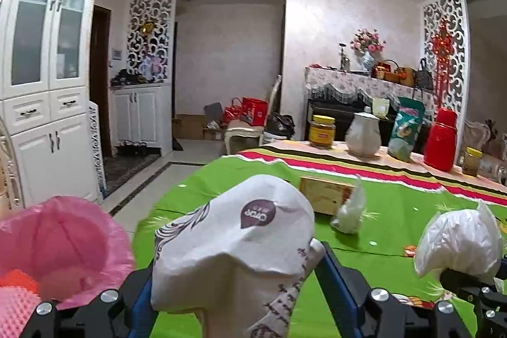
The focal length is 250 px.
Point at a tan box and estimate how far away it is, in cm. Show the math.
Location: (326, 195)
Edge pixels: (320, 212), (327, 179)
Size in pixels = sqrt((327 - 320)^2 + (212 - 179)^2) = 34 px
Real size: about 5.3 cm
Distance = focal length * real size / size in pixels = 250 * 5.3 / 34 = 39.0 cm
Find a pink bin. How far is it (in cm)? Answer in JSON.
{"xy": [65, 242], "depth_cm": 28.8}
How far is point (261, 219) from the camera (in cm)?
8.6
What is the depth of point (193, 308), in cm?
8.3
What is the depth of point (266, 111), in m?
2.803
